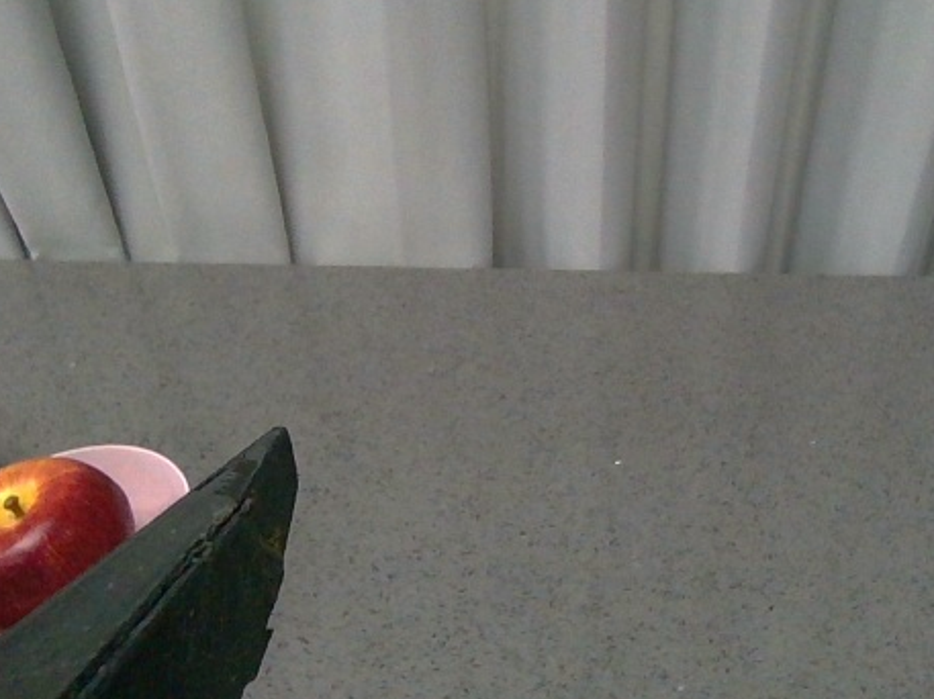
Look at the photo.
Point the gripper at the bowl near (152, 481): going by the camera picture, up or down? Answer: Down.
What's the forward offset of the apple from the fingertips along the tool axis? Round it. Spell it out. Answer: Seventeen centimetres.
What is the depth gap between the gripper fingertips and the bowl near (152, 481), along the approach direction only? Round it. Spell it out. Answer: Twenty-four centimetres.
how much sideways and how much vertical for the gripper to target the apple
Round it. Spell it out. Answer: Left twenty-three centimetres, then down twenty centimetres.
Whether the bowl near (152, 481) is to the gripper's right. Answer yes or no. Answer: No.
